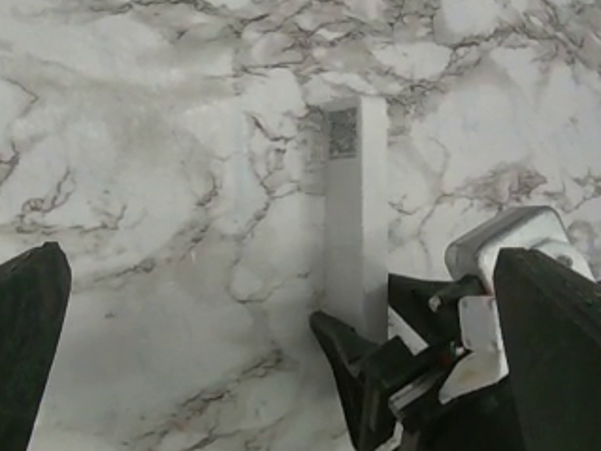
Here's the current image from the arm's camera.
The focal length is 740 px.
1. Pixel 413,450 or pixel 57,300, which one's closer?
pixel 57,300
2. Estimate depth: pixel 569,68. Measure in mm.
606 millimetres
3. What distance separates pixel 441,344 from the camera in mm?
315 millimetres
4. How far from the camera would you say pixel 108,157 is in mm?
347 millimetres
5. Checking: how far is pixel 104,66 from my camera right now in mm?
345 millimetres
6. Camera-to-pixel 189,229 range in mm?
376 millimetres
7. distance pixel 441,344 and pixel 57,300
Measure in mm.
200 millimetres
